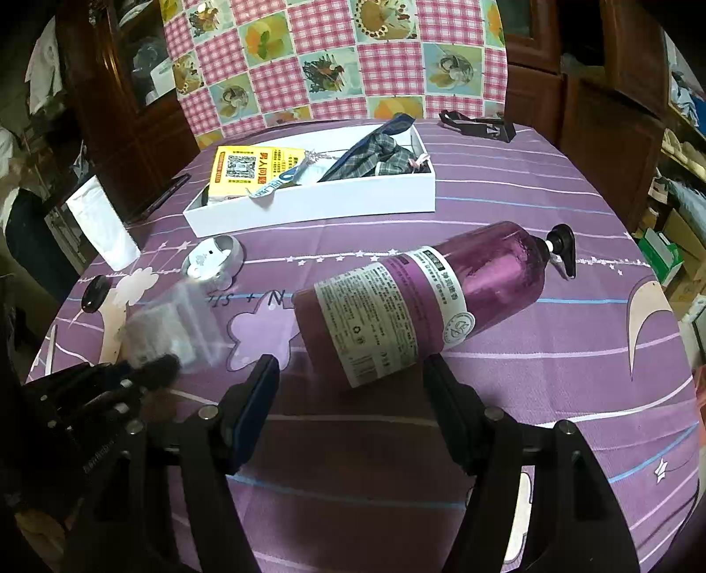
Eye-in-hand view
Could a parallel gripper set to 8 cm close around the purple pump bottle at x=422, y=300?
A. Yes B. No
A
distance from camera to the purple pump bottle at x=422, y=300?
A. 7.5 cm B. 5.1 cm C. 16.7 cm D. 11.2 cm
D
